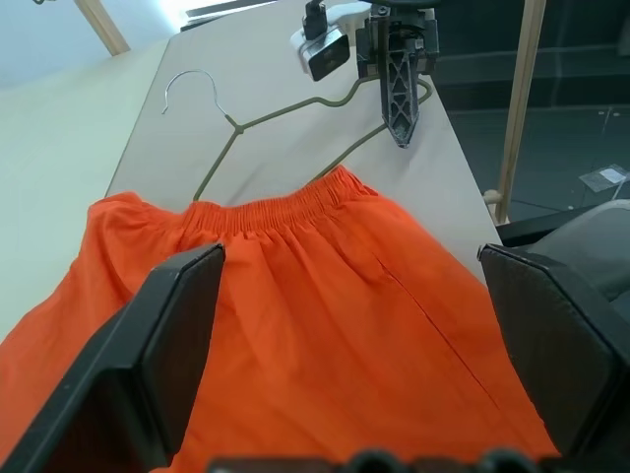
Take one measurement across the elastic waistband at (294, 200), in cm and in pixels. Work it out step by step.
Actual span ≈ 14.2 cm
Edge pixels: (187, 227), (362, 184)
Span in the image = √((362 - 187)² + (227 - 184)²) = 180 px
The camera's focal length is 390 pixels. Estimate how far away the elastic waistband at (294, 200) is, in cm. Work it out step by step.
Depth = focal length · actual span / span in the image = 390 · 14.2 / 180 = 30.8 cm
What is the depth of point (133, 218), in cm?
31.4
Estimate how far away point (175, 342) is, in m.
0.070
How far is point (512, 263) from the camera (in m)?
0.091
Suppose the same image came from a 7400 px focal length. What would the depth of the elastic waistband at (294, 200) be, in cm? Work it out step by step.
Depth = focal length · actual span / span in the image = 7400 · 14.2 / 180 = 583.8 cm
